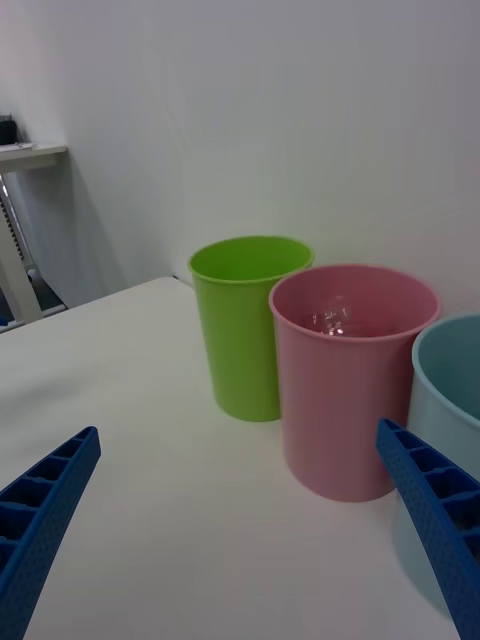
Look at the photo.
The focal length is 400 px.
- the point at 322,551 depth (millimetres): 394
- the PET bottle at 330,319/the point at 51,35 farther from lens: point at 51,35
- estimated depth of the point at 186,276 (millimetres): 1017
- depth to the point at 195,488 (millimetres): 474
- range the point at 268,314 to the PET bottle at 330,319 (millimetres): 76
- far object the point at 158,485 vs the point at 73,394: point at 73,394
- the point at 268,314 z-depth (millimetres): 468
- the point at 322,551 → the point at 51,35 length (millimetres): 1468
